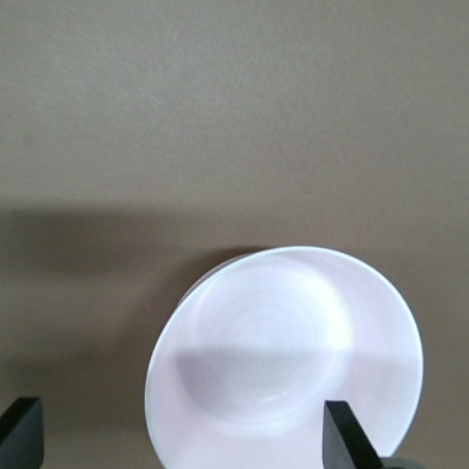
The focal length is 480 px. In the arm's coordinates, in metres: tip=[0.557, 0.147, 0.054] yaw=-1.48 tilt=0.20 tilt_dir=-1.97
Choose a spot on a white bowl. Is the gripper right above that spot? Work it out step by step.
White bowl: pixel (291, 328)
Where the gripper would land: (170, 339)
Offset right in the picture ≈ 0.061 m
Offset up in the picture ≈ -0.003 m
Picture right, in the arm's axes = (cos(yaw), sin(yaw)) = (cos(-1.48), sin(-1.48)) = (0.091, -0.996)
Picture up, in the arm's axes = (-sin(yaw), cos(yaw)) = (0.996, 0.091)
Move = offset right × picture right + offset up × picture up = 0.061 × (0.091, -0.996) + (-0.003) × (0.996, 0.091) = (0.003, -0.061) m
Target = tip + move = (0.557, 0.147) + (0.003, -0.061) = (0.560, 0.086) m
Distance to move = √(0.003² + (-0.061)²) = 0.061 m
Lined up (within 0.02 m)? 0.061 ≥ 0.02, so no
